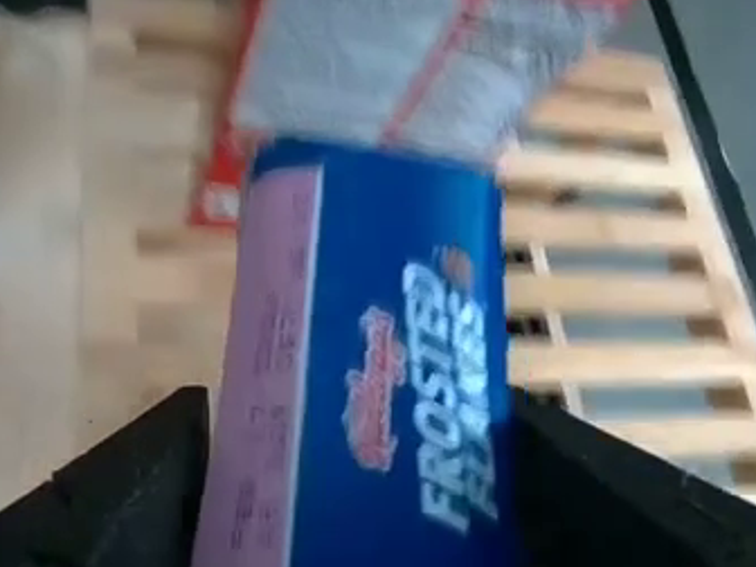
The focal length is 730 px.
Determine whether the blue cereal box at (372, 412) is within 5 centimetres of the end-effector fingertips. yes
